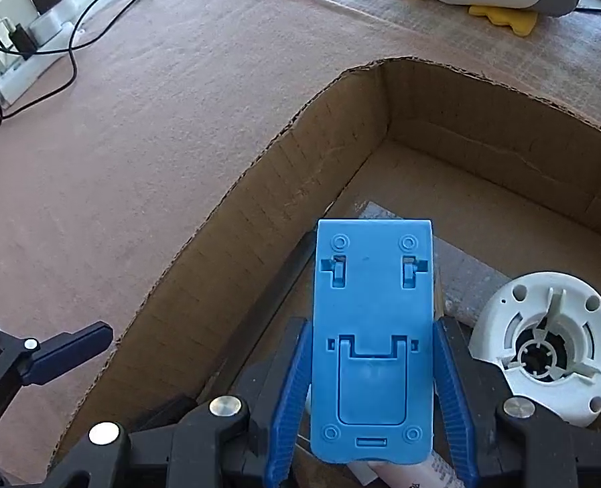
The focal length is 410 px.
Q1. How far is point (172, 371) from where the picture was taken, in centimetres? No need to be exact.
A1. about 18 centimetres

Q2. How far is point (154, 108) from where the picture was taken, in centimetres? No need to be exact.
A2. about 31 centimetres

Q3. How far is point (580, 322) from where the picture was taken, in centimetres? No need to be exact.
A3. about 12 centimetres

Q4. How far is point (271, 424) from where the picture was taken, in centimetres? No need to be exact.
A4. about 8 centimetres

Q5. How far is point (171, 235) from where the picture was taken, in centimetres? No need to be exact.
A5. about 25 centimetres

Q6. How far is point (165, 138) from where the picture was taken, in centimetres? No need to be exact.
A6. about 29 centimetres

